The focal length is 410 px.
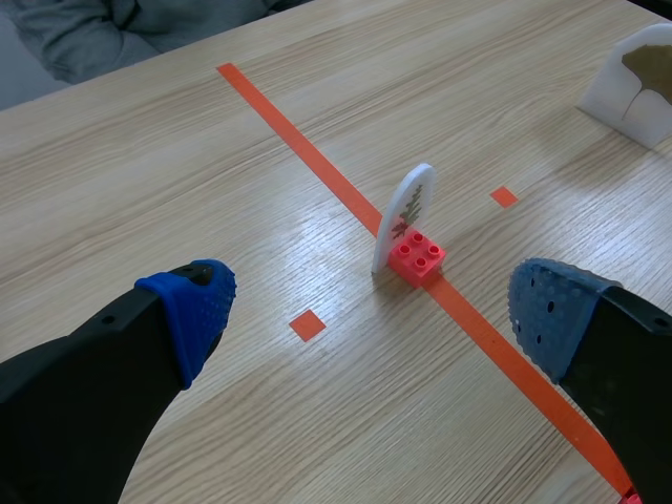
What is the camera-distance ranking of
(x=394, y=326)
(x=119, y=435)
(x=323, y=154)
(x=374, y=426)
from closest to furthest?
(x=119, y=435) → (x=374, y=426) → (x=394, y=326) → (x=323, y=154)

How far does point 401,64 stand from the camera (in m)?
0.483

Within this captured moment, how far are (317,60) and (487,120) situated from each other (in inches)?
8.23

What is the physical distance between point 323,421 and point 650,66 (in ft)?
1.409

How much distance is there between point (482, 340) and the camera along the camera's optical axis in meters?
0.300

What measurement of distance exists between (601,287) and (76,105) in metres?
0.516

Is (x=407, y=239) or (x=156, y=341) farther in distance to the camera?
(x=407, y=239)

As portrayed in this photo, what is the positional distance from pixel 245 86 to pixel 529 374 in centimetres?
40.1

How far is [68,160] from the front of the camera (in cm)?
39.6

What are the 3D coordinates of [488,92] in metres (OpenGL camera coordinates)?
(0.166, 0.187, -0.456)

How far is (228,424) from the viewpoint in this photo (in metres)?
0.270

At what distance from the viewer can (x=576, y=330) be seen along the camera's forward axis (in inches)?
3.63

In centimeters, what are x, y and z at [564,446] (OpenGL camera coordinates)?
(14.5, -12.1, -26.4)

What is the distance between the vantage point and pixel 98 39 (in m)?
0.617

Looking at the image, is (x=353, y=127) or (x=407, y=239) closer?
(x=407, y=239)

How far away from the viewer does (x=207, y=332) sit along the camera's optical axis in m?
0.107

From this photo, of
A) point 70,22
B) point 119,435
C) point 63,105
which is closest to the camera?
point 119,435

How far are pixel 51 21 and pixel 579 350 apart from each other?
0.791m

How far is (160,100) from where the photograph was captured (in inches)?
17.46

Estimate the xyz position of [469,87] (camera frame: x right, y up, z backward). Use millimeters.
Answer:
(146, 195, -461)

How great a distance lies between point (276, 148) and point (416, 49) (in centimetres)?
23.3

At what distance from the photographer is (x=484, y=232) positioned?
1.160 feet

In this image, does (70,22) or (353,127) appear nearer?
(353,127)
